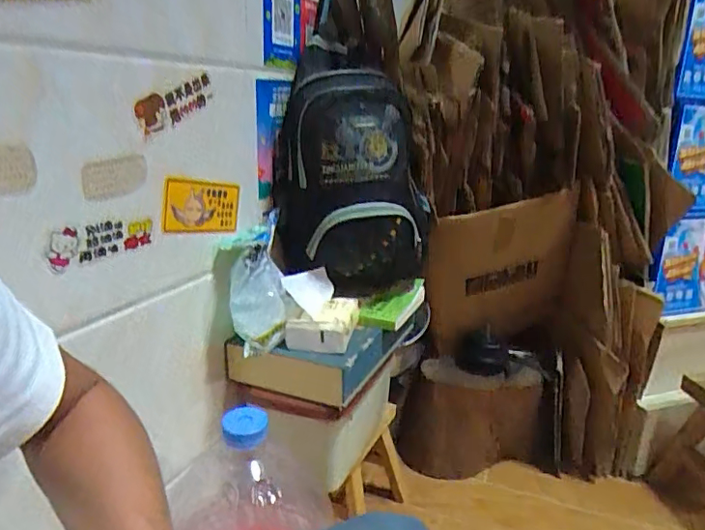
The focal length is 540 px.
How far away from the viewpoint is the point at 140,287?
27.32 inches

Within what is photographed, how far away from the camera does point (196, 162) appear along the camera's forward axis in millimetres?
761

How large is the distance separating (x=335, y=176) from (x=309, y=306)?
0.717 ft

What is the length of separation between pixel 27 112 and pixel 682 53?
1.112m

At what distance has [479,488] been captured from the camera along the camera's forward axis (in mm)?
1252

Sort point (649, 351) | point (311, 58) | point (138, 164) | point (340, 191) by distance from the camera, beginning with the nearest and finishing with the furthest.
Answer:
point (138, 164) < point (340, 191) < point (311, 58) < point (649, 351)

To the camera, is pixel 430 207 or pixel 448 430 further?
pixel 448 430

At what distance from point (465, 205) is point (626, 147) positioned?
0.361m

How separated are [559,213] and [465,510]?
672 mm

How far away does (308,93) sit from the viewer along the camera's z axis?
3.218 feet

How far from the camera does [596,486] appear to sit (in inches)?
50.25

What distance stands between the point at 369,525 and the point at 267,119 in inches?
27.16

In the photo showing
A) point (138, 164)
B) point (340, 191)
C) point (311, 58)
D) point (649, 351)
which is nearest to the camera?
point (138, 164)

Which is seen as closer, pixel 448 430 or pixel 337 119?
pixel 337 119

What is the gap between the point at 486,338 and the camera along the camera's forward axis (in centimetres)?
134.7

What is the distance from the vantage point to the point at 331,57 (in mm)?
1008

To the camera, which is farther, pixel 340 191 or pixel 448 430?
pixel 448 430

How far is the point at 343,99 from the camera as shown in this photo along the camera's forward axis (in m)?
0.893

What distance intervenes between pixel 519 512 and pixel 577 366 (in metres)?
0.359

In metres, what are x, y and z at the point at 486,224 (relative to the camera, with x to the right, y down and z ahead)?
(0.282, -0.085, 1.144)

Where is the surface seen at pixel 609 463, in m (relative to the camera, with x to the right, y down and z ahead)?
(0.625, 0.482, 1.317)

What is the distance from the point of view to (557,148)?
1121 mm

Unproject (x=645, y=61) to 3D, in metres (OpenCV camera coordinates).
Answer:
(0.567, -0.393, 1.048)
